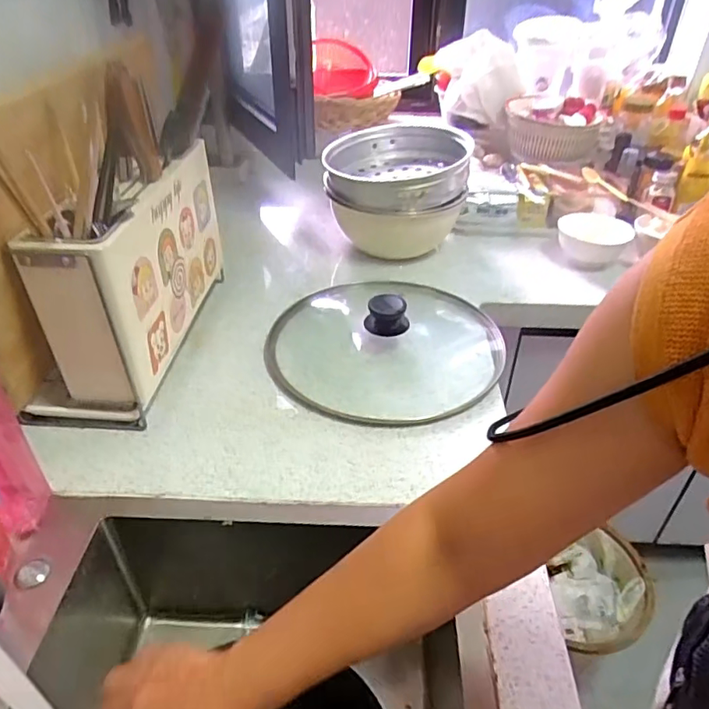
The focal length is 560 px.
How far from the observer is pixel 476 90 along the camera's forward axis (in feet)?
4.067

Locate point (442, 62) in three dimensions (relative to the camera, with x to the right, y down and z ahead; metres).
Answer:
(0.200, -0.666, 1.267)

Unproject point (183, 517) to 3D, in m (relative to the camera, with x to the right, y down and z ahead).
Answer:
(-0.178, 0.170, 0.579)

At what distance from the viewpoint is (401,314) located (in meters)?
0.760

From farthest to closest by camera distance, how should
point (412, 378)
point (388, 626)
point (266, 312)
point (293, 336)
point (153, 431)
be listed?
point (266, 312), point (293, 336), point (412, 378), point (153, 431), point (388, 626)

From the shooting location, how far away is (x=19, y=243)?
53.0cm

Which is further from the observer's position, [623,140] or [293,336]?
[623,140]

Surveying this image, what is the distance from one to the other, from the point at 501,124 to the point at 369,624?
1.208 metres

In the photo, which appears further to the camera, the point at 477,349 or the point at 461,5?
the point at 461,5

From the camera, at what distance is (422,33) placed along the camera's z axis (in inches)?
52.95

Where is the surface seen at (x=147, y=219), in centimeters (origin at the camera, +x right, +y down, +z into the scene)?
(-23.2, -15.1, 62.1)

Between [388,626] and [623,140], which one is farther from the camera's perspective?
[623,140]

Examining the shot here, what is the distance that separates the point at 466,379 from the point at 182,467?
1.230ft

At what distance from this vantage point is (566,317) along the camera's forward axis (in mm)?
928

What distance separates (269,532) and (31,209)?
38.6 cm

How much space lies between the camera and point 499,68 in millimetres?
1233

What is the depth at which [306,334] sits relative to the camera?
83.5 centimetres

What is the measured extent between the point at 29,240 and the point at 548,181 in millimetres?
947

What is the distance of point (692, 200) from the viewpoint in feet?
3.429

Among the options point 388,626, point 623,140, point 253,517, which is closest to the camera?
point 388,626

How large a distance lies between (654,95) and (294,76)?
847mm

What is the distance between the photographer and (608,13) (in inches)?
48.34

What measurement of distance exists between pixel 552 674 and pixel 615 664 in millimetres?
912
